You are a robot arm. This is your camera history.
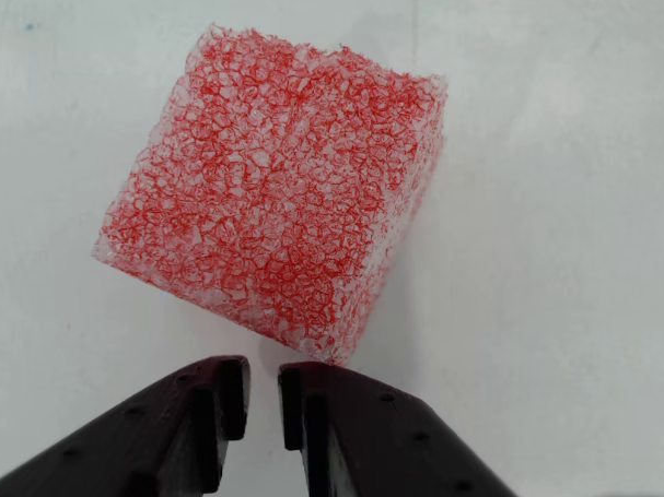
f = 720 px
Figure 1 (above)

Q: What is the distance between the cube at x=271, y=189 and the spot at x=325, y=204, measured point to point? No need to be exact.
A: About 1 centimetre apart.
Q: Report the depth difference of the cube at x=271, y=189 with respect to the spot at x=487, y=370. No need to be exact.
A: About -3 centimetres.
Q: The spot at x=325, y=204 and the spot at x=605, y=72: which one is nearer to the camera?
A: The spot at x=325, y=204, I think.
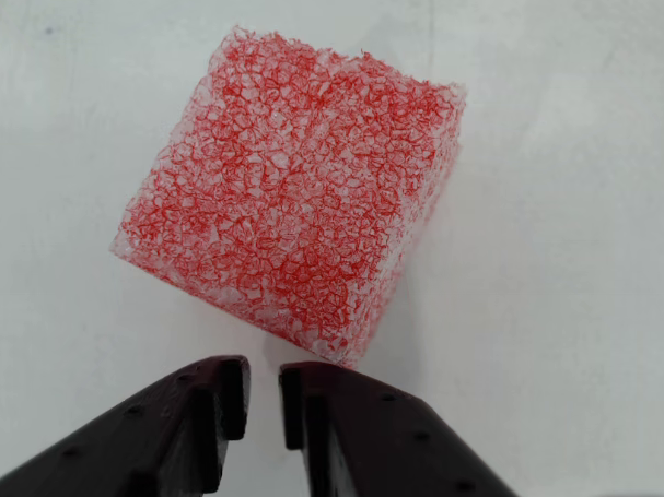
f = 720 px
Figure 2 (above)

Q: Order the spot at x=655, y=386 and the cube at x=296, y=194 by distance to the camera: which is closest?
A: The closer one is the cube at x=296, y=194.
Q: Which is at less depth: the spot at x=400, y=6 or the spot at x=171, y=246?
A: It looks like the spot at x=171, y=246 is nearer.
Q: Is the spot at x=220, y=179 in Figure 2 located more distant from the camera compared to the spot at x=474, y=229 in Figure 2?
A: no
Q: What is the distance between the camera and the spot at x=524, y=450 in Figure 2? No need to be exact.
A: About 15 centimetres.
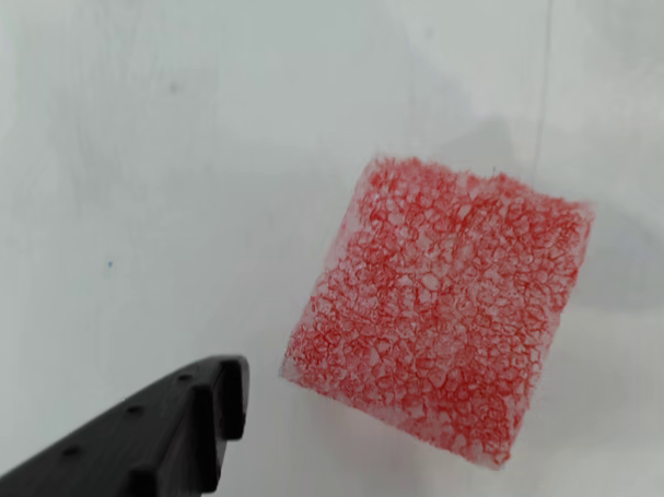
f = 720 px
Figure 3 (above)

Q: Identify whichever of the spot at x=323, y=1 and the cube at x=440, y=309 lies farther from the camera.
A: It would be the spot at x=323, y=1.
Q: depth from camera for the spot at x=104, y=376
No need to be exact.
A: 19 centimetres.
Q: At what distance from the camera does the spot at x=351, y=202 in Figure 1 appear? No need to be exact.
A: Roughly 12 centimetres.
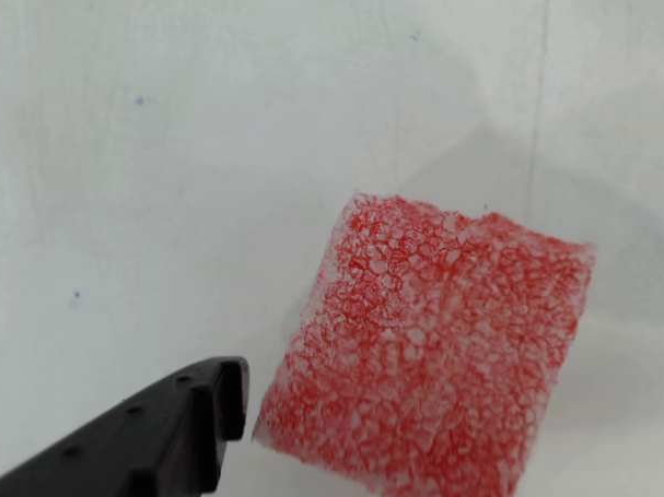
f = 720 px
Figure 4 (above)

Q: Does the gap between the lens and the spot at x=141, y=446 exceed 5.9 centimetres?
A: yes
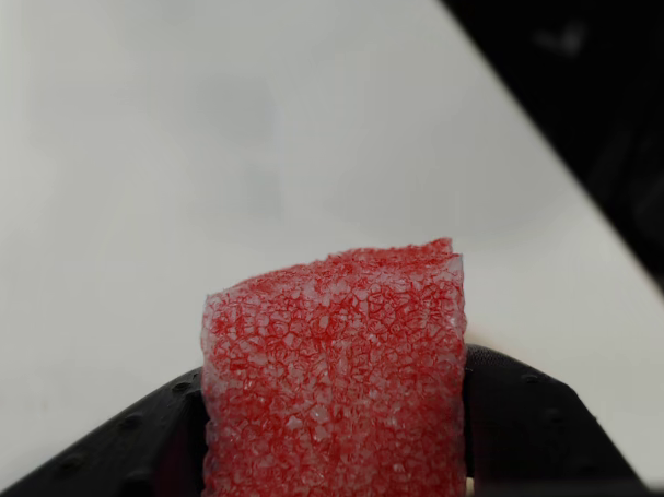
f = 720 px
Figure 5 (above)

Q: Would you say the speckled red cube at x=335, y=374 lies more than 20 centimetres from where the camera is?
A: no
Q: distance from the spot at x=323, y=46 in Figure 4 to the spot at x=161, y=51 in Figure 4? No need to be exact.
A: They're about 4 centimetres apart.
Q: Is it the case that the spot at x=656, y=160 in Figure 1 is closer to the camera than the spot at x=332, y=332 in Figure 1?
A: no
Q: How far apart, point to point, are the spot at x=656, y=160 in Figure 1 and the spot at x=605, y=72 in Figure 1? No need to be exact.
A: Around 2 centimetres, point to point.
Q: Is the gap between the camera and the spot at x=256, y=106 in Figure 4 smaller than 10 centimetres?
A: no
